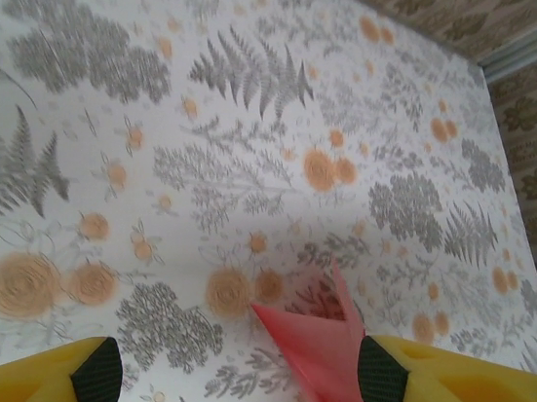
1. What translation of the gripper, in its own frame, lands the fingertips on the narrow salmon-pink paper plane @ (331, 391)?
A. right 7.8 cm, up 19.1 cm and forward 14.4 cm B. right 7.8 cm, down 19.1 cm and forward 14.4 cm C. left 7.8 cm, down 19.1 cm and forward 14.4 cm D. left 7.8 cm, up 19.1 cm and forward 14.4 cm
B.
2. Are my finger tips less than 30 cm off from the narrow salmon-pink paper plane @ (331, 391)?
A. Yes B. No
A.
